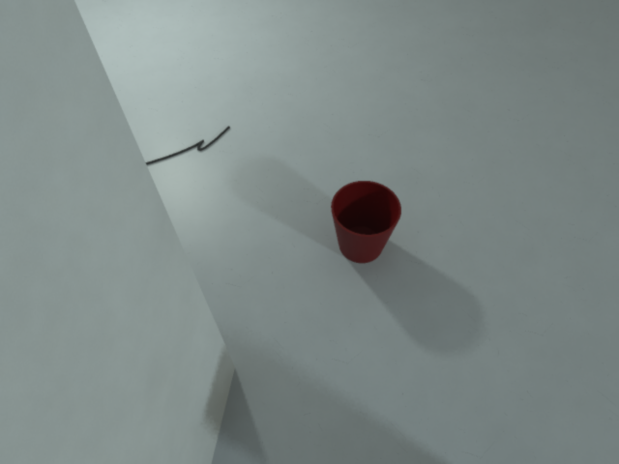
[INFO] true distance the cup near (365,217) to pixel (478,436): 0.314 meters
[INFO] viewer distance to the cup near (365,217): 0.687 meters
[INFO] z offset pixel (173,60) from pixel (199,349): 0.502 meters
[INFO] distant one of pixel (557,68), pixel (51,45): pixel (557,68)
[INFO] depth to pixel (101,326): 0.252 meters
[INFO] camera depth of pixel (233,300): 0.641 meters
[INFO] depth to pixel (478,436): 0.541 meters
